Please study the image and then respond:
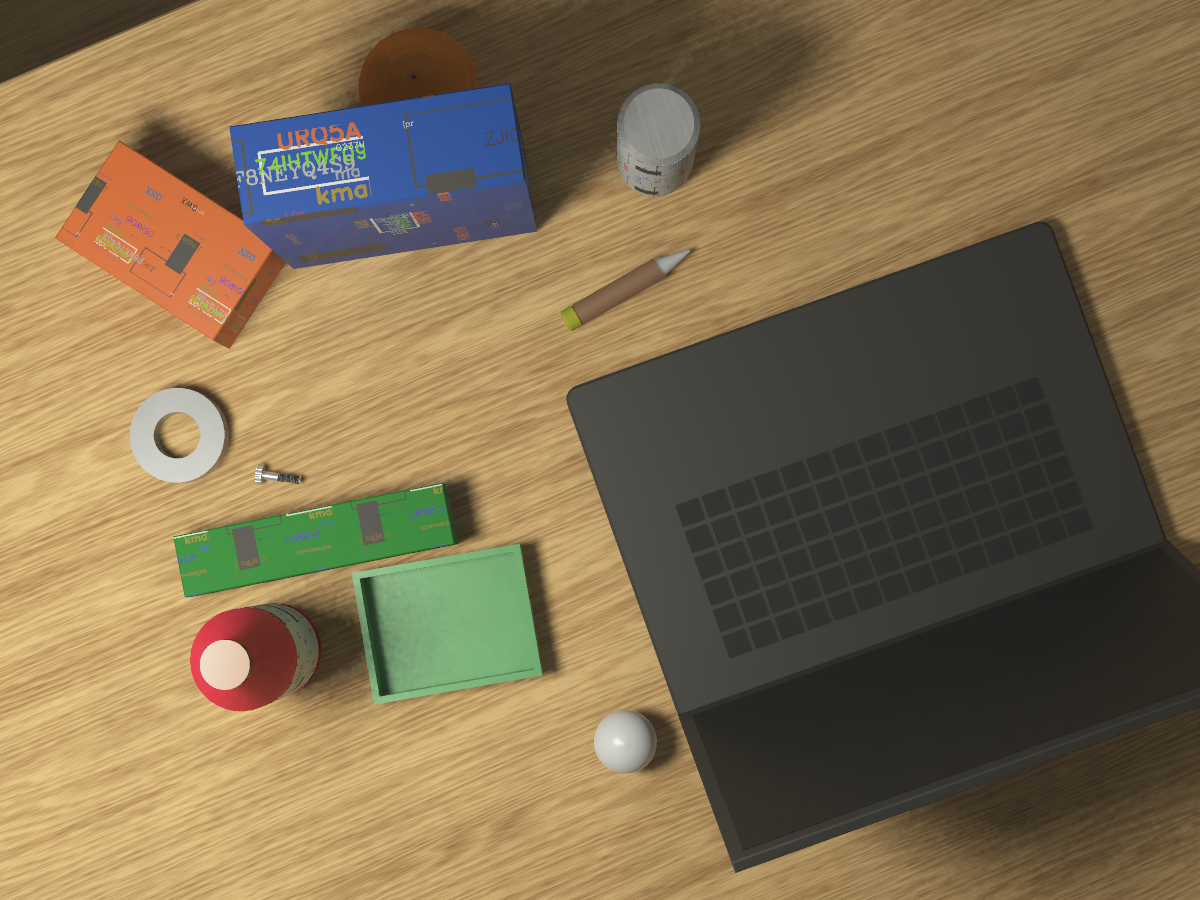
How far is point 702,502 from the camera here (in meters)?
1.563

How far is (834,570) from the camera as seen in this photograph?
1.560 m

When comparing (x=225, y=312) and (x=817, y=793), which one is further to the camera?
(x=225, y=312)

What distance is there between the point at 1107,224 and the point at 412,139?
51.2cm

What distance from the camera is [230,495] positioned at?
5.174 feet

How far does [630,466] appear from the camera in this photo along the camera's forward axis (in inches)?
61.59

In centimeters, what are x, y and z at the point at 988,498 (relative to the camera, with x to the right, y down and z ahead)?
(26.6, 3.3, 156.1)

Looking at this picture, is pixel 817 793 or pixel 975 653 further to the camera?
pixel 975 653

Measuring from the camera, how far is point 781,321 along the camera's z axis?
1568mm

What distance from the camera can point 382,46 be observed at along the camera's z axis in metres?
1.528

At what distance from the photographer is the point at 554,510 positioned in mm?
1575

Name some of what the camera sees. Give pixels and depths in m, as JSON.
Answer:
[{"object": "box", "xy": [315, 540], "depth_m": 1.535}]

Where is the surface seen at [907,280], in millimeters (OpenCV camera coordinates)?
(211, -117, 1569)

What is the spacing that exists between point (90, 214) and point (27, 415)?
0.157 metres

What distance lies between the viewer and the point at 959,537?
1.560 meters

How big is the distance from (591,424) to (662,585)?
120 mm

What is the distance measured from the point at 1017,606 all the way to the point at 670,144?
39.2 cm

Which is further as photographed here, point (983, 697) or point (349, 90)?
point (349, 90)
